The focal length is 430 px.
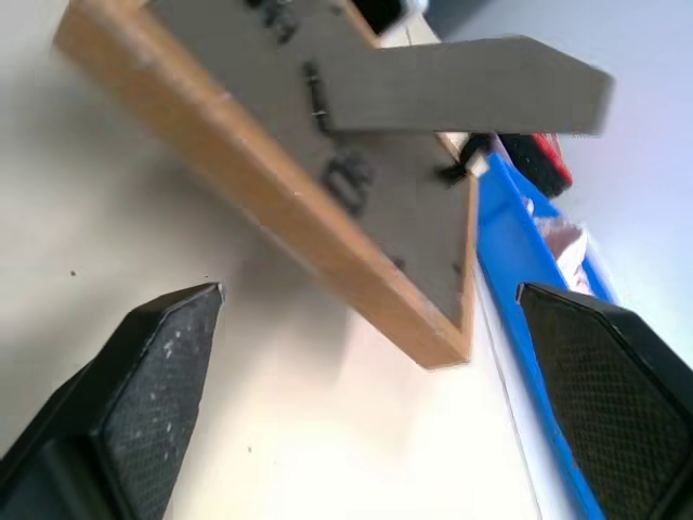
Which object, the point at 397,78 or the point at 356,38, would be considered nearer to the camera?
the point at 397,78

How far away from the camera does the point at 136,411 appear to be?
0.061 metres

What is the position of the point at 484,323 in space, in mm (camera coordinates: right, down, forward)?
(116, 51, 344)

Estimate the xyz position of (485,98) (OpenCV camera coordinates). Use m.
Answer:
(0.050, -0.056, 0.147)

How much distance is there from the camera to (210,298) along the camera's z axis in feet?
0.303

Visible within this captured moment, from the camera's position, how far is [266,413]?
157 mm

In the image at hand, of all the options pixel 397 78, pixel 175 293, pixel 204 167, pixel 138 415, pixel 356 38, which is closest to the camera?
pixel 138 415

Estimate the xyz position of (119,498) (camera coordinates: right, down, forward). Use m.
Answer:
(-0.030, 0.033, 0.058)

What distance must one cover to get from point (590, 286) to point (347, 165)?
475mm

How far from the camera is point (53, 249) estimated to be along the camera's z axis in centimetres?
13.1

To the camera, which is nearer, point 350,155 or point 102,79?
point 102,79

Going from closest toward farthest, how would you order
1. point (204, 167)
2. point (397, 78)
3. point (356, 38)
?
point (204, 167) → point (397, 78) → point (356, 38)

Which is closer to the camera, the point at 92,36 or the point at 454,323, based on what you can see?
the point at 92,36

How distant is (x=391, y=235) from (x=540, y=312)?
0.068 meters

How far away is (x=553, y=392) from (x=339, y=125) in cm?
10.7

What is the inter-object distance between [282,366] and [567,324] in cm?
11.5

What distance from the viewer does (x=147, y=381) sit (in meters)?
0.064

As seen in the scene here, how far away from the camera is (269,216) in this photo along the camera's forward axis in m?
0.123

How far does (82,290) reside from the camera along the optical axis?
131 millimetres

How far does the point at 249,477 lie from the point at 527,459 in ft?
0.725

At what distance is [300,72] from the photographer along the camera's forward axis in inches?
5.87

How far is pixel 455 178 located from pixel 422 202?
0.058 metres

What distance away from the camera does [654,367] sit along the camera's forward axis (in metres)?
0.061
